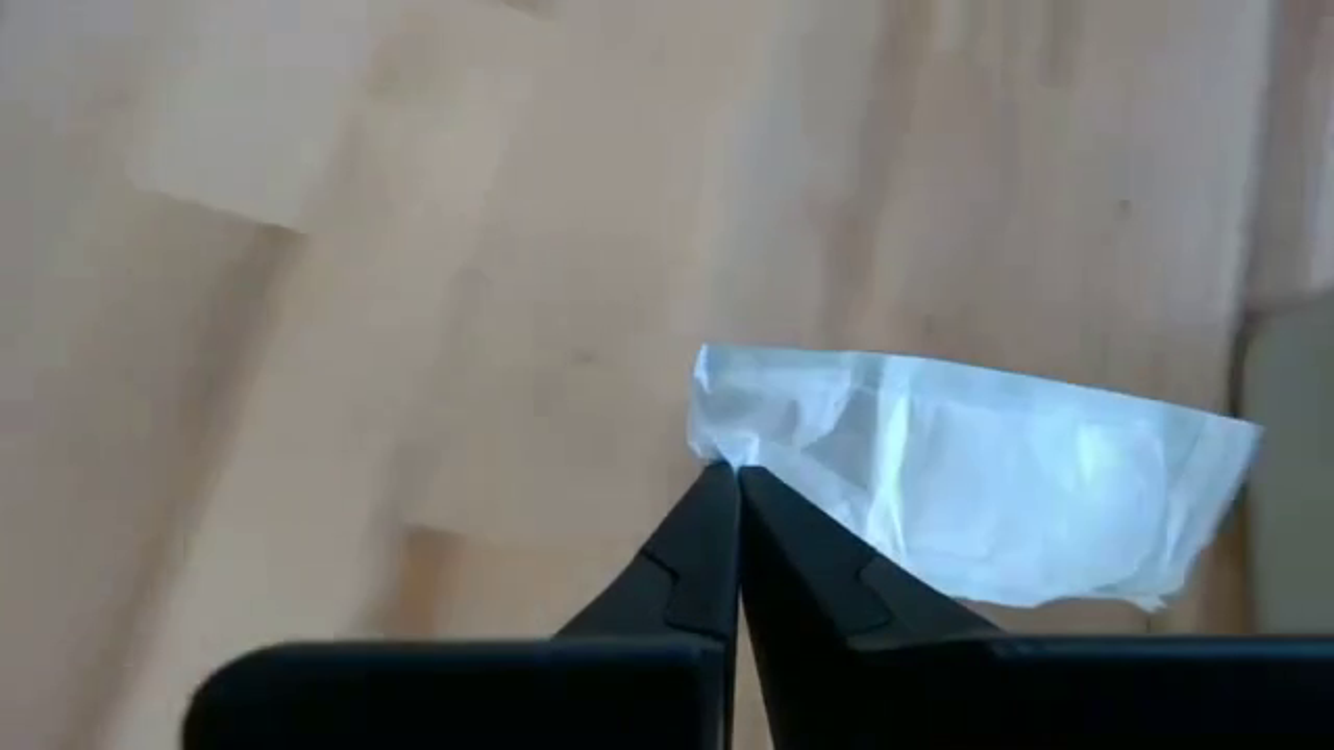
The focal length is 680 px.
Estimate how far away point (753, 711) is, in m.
0.141
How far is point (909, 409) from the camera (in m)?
0.148
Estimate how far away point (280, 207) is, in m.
0.155
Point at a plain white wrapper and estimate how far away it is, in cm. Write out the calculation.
Pixel: (1034, 488)
Endpoints: (691, 432), (1217, 526)
Apparent size = √((1217 - 691)² + (526 - 432)²) = 534 px
Actual size ≈ 12.1 cm
Distance = focal length × actual size / apparent size = 680 × 12.1 / 534 = 15.4 cm
